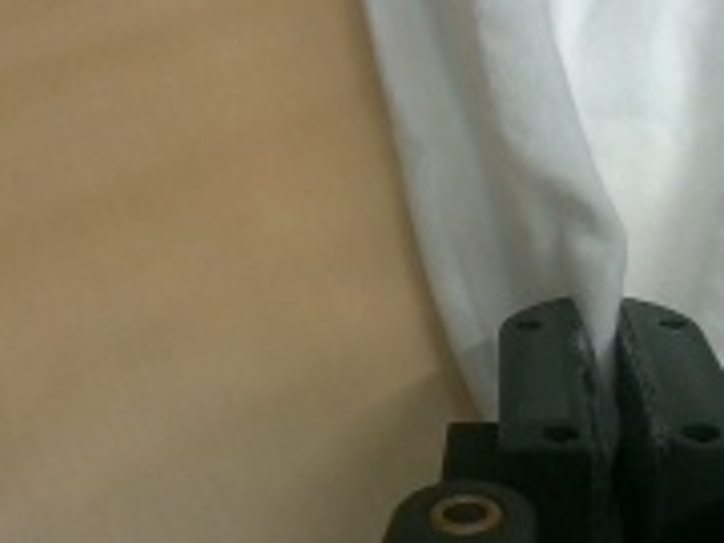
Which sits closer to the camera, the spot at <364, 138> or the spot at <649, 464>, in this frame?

the spot at <649, 464>

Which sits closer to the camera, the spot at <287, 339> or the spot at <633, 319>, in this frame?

the spot at <633, 319>

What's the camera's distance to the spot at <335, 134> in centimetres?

14.1 cm

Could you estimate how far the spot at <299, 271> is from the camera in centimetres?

12.9 cm

